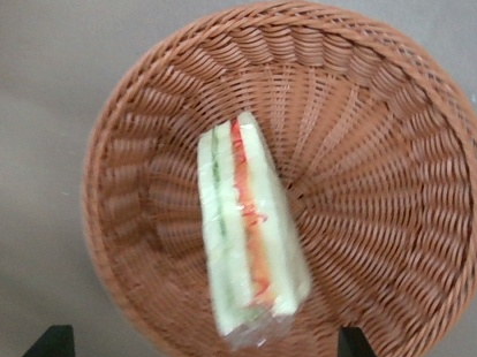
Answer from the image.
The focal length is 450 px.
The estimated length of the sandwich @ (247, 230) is 15.1 cm.
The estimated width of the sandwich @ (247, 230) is 5.9 cm.
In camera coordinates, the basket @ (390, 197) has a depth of 34.0 cm.
